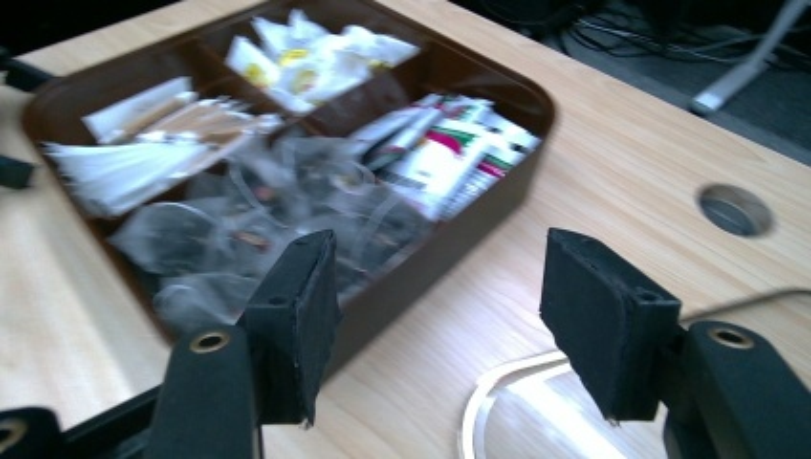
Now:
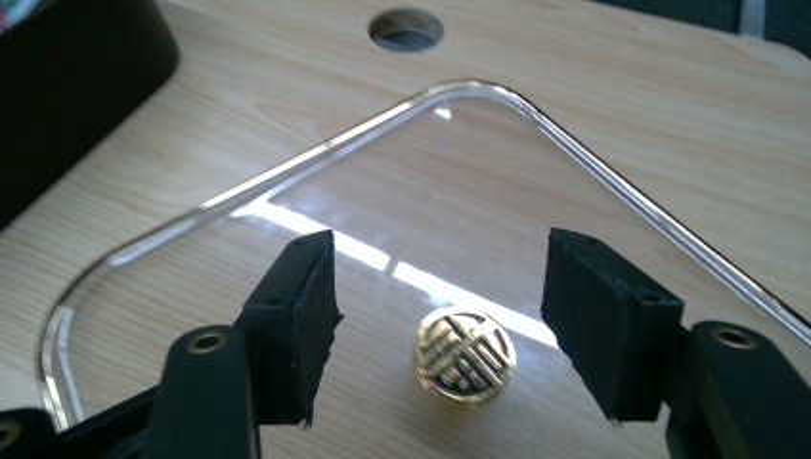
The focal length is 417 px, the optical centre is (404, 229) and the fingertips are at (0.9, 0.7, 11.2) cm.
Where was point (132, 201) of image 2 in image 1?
[507, 317]
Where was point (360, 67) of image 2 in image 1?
[692, 238]
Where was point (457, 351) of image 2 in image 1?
out of view
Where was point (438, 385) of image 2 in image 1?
out of view
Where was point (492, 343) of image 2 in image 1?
out of view
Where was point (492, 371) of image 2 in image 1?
out of view
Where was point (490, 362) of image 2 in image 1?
out of view
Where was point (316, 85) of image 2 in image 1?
[652, 245]
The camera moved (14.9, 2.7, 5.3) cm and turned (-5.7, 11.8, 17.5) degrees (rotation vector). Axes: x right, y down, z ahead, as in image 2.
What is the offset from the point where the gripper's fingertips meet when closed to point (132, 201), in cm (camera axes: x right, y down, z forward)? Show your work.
Same point in image 1: (507, 317)
Lens distortion: small
Corrected for the turn = (507, 317) rotated by (5.7, -11.8, -17.5) degrees = (434, 252)
Shift in x = 434 - 132 = 302 px
Pixels from centre = 434 - 404 = 30 px
Depth = (focal length × move right - pixels from centre × move ahead) / shift = (417 × 14.9 - 30 × 5.3) / 302 = (6213.3 - 159) / 302 = 6054.3 / 302 = 20.0 cm
Right of the camera ≈ -13.2 cm
Down from the camera ≈ -1.3 cm
From the fingertips = (right, down, depth) - fingertips = (-13.2, -1.3, 20.0) - (0.9, 0.7, 11.2) = (-14.1, -2.0, 8.8) cm
Is that point where the fingertips would close? no
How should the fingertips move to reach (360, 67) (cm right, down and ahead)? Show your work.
Same point in image 1: (692, 238)
Lens distortion: small
Corrected for the turn = (692, 238) rotated by (5.7, -11.8, -17.5) degrees = (568, 132)
Shift in x = 568 - 360 = 208 px
Pixels from centre = 568 - 404 = 164 px
Depth = (focal length × move right - pixels from centre × move ahead) / shift = (417 × 14.9 - 164 × 5.3) / 208 = (6213.3 - 869.2) / 208 = 5344.1 / 208 = 25.7 cm
Right of the camera = (x - centre x) × depth / focal length = (360 - 404) × 25.7 / 417 = -2.7 cm
Down from the camera = (y - centre y) × depth / focal length = (67 - 229) × 25.7 / 417 = -10.0 cm
From the fingertips = (right, down, depth) - fingertips = (-2.7, -10.0, 25.7) - (0.9, 0.7, 11.2) = (-3.6, -10.7, 14.5) cm
Is that point where the fingertips would close? no
